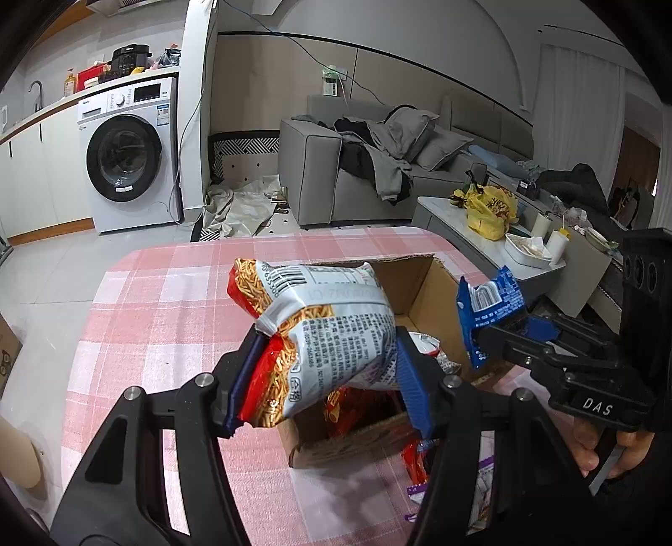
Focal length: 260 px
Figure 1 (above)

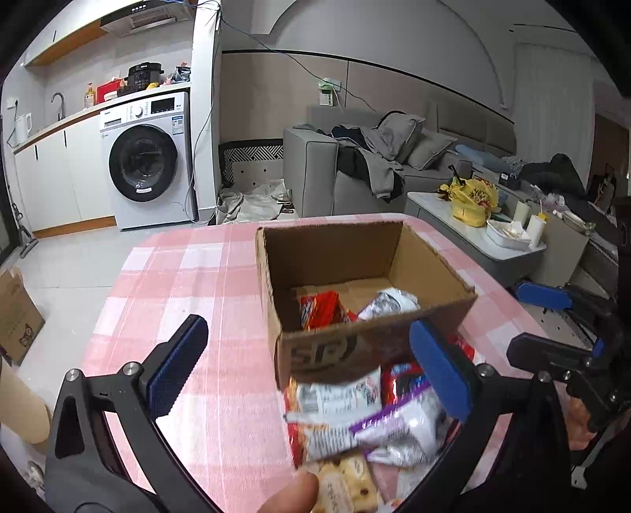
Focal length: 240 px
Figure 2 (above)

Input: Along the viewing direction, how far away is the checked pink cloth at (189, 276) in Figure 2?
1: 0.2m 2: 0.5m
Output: 2
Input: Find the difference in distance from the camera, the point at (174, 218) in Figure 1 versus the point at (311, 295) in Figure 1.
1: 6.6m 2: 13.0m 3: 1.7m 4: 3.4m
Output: 3
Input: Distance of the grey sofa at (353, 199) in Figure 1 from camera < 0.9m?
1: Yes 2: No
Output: 2
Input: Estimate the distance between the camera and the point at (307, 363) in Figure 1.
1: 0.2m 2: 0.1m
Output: 2
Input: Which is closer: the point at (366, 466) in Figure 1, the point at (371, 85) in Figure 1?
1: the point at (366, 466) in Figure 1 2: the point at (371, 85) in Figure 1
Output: 1
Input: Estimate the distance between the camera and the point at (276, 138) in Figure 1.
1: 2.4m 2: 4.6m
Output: 1
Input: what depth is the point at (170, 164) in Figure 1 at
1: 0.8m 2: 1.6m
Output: 2
